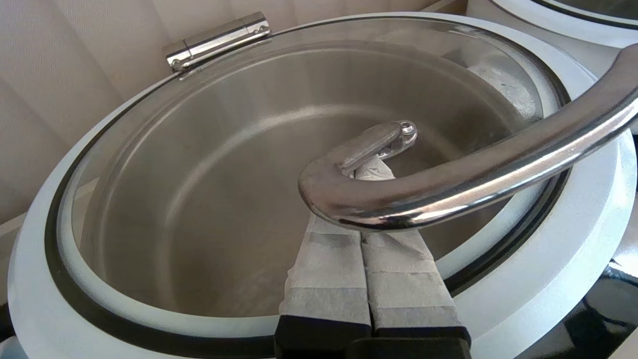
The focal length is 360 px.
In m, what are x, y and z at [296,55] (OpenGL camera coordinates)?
(-0.023, 0.124, -0.361)

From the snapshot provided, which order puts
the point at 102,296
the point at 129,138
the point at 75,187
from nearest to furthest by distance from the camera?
the point at 102,296
the point at 75,187
the point at 129,138

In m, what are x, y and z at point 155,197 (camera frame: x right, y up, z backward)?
(-0.136, -0.015, -0.299)

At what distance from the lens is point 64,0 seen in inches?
12.94

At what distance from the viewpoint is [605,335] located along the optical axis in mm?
275

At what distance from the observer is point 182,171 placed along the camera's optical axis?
33.3 cm

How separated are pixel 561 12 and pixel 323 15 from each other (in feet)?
0.89

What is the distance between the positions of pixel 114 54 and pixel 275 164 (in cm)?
20.5

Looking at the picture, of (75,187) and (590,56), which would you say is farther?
(590,56)

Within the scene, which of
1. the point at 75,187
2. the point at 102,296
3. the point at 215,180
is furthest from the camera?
the point at 215,180

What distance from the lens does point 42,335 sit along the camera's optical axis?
0.13 meters

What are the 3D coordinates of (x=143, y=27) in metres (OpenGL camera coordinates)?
(-0.183, 0.159, -0.375)

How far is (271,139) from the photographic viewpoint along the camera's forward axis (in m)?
0.38

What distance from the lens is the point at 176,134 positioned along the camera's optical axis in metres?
0.33

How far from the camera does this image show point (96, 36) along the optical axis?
0.36m

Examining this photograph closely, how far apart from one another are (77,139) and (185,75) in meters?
0.15

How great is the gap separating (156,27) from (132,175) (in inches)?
7.50

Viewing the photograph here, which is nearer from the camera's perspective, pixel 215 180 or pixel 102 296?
pixel 102 296

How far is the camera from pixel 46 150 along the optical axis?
1.264 ft

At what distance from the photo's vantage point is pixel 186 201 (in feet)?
1.09

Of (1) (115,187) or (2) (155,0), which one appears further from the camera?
(2) (155,0)

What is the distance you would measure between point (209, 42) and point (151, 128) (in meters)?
0.13

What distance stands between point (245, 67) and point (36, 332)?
0.28 metres
